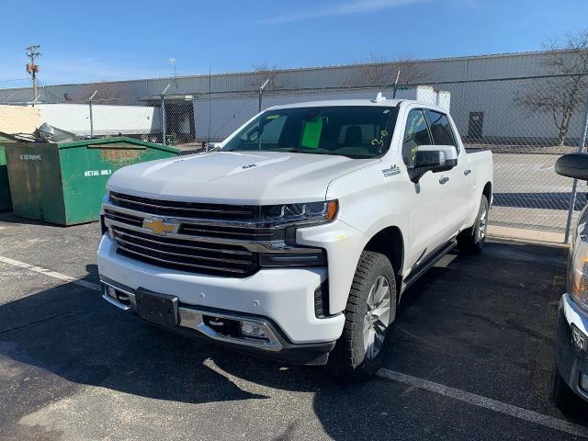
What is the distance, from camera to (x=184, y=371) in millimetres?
3420

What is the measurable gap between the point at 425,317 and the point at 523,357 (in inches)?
37.2

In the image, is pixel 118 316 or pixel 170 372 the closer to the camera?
pixel 170 372

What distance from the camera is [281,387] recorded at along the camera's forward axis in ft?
10.6

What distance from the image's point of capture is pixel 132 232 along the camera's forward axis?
320 centimetres

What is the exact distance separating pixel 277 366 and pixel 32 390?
5.40 feet

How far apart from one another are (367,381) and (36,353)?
2.51 metres

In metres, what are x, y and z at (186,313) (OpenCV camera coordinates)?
(-0.63, 0.54, 2.80)

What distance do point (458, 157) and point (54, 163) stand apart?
6.33 metres

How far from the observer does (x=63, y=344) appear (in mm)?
3818

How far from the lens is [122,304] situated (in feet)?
10.6

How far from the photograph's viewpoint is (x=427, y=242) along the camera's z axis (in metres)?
4.15

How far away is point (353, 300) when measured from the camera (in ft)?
9.55

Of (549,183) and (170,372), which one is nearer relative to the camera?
(170,372)

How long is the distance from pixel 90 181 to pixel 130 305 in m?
5.82

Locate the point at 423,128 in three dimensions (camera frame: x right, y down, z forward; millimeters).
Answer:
(1182, -846, 4410)

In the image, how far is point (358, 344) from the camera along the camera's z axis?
9.80 feet

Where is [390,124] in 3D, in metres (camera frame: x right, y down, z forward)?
(0.77, -0.77, 3.84)

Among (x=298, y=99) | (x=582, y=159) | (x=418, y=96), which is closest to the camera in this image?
(x=582, y=159)

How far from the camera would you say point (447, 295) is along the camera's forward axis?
4.96m

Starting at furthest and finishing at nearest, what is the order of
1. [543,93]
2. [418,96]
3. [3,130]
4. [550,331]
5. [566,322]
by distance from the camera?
[543,93], [418,96], [3,130], [550,331], [566,322]

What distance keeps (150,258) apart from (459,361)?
235 centimetres

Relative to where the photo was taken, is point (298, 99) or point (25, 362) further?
point (298, 99)
